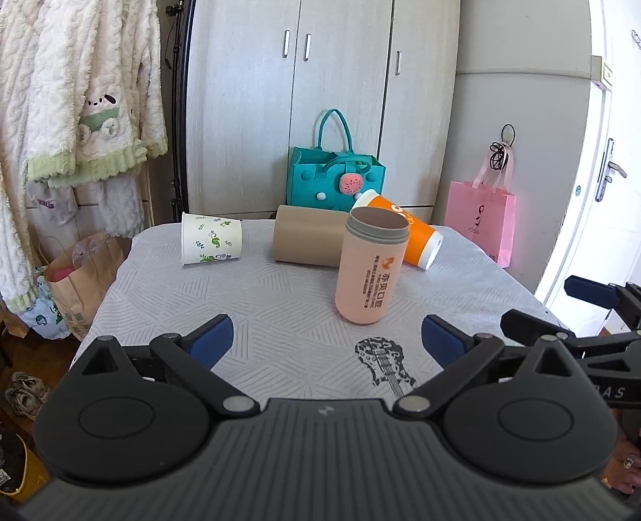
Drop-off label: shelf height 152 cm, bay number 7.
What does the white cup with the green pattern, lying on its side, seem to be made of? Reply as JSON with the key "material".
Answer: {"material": "paper"}
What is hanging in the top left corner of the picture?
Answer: It is a fluffy, cream-coloured piece of clothing or fabric with a green trim.
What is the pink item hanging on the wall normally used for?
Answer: It is normally used for carrying things.
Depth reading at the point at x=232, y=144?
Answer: 914 mm.
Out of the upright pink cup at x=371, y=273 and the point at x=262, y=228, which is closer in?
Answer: The upright pink cup at x=371, y=273.
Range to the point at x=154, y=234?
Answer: 433 mm.
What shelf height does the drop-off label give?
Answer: The label gives a shelf height of 152 cm.
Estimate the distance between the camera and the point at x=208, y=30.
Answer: 703 mm.
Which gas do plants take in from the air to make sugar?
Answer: Carbon dioxide
